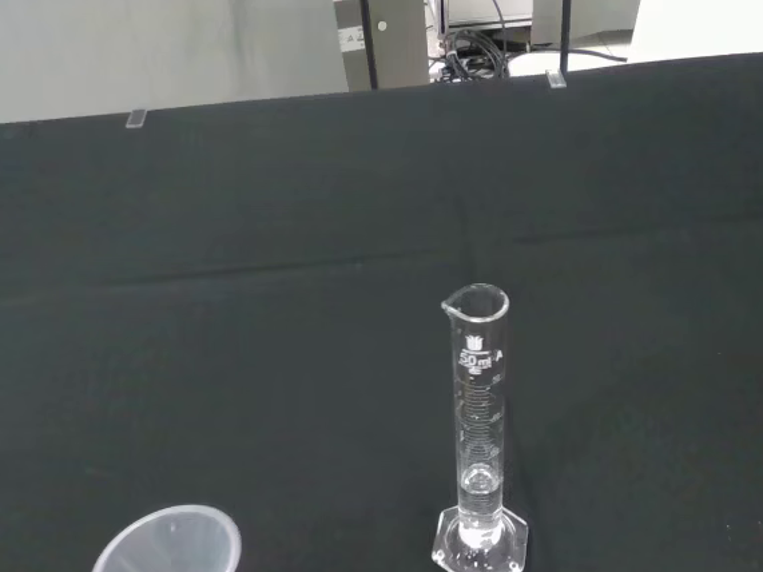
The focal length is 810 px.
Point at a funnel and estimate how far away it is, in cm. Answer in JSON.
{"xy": [167, 568], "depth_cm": 38.0}
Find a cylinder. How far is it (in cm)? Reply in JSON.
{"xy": [480, 445], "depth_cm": 43.7}
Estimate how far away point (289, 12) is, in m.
1.888
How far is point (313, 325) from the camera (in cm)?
67.1
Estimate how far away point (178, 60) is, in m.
1.836
